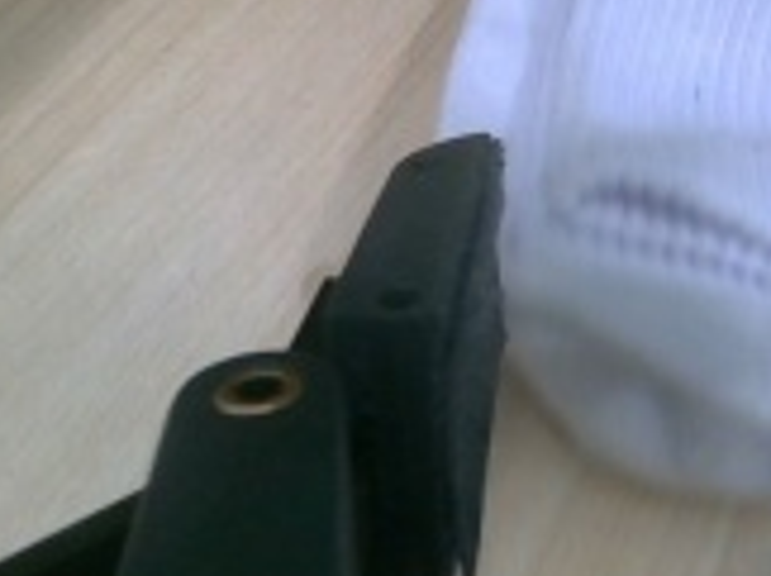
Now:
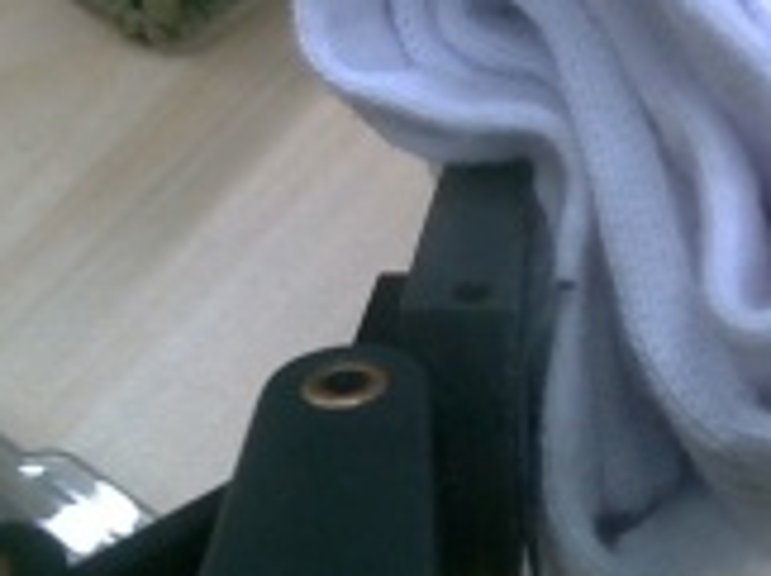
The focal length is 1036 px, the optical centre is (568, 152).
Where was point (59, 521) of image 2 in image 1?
out of view
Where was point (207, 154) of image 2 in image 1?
out of view
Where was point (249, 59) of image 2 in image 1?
out of view
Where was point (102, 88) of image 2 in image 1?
out of view
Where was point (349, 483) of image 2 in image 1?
on the gripper
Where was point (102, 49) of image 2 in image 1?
out of view
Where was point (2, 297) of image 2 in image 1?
out of view
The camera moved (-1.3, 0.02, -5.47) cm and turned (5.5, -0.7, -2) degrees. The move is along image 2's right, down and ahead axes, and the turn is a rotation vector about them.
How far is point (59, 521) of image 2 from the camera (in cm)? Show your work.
Same point in image 1: out of view, so can't triangulate
Depth by eye ≈ 15.2 cm
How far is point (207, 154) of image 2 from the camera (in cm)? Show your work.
Same point in image 1: out of view, so can't triangulate
Depth by eye ≈ 19.5 cm
